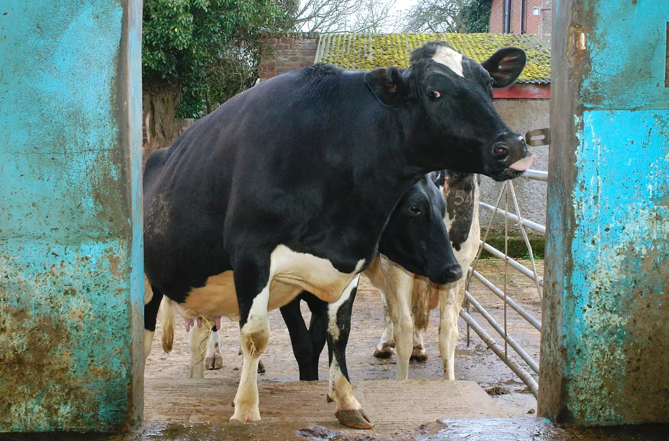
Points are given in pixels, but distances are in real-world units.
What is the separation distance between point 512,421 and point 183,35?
14.5m

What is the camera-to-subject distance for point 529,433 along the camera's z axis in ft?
9.38

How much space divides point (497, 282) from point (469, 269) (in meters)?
2.89

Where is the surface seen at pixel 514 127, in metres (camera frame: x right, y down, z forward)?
(3.43, -1.76, 13.33)

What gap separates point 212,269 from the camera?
4.06m

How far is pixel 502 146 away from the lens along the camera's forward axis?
3100 millimetres

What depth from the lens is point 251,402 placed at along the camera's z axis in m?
3.58

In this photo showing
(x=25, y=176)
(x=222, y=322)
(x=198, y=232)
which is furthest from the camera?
(x=222, y=322)

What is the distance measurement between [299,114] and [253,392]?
1446 mm

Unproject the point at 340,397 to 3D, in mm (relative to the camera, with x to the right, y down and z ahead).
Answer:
(29, 898, 3559)

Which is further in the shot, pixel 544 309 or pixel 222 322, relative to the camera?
pixel 222 322

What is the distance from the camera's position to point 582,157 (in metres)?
2.91

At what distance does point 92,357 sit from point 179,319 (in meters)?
5.24

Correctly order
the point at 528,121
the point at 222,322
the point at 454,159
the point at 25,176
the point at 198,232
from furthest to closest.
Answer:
the point at 528,121 → the point at 222,322 → the point at 198,232 → the point at 454,159 → the point at 25,176

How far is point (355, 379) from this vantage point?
4.95 meters

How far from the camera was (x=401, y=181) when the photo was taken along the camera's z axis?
3539 mm

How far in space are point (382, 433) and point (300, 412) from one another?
0.95 m

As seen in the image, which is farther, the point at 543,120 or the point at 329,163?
the point at 543,120

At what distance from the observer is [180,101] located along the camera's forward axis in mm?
17531

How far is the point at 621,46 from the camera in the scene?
288 centimetres

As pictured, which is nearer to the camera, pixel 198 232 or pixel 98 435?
pixel 98 435

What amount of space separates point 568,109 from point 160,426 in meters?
2.17

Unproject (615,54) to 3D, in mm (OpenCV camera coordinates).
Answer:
(1156, -684, 2889)
